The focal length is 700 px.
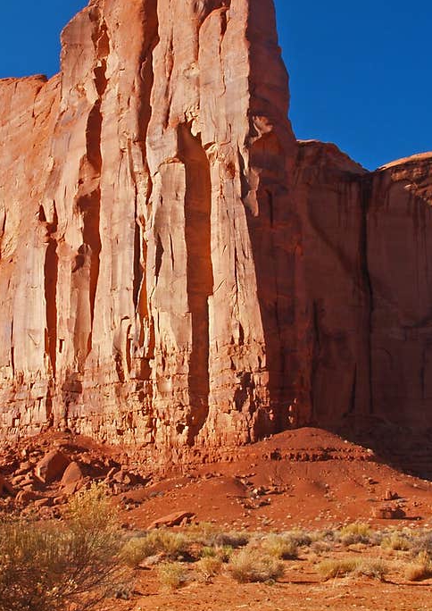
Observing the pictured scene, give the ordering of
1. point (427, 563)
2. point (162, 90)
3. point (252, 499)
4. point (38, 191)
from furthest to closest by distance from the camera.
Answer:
point (38, 191) → point (162, 90) → point (252, 499) → point (427, 563)

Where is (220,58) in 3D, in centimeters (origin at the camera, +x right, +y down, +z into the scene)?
(15, -1060, 3088)

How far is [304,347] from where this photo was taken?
28.3 m

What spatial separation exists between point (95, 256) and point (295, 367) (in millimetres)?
12598

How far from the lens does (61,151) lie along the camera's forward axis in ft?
124

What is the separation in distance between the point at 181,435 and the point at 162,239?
8.27m

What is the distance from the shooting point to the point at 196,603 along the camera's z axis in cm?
1050

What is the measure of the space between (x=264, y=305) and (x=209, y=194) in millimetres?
5870

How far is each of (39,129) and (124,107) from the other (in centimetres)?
1013

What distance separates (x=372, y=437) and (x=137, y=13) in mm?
25050

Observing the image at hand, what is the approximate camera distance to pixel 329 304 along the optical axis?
133 feet

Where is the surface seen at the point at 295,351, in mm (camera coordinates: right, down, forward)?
(3103, 1800, 27512)

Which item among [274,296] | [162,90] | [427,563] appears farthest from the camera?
[162,90]

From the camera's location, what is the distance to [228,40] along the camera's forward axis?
101 feet

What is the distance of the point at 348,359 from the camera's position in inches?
1569

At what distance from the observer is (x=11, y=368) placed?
3689cm

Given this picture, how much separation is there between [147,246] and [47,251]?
8159 millimetres

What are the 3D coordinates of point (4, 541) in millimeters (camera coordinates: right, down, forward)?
(-2256, 2511, 7308)

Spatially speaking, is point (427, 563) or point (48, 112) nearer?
point (427, 563)

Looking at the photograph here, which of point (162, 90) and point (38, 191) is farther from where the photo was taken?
point (38, 191)

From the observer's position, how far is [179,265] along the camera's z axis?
29.0 meters

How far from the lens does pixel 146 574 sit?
536 inches

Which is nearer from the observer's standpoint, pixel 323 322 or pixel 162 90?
pixel 162 90
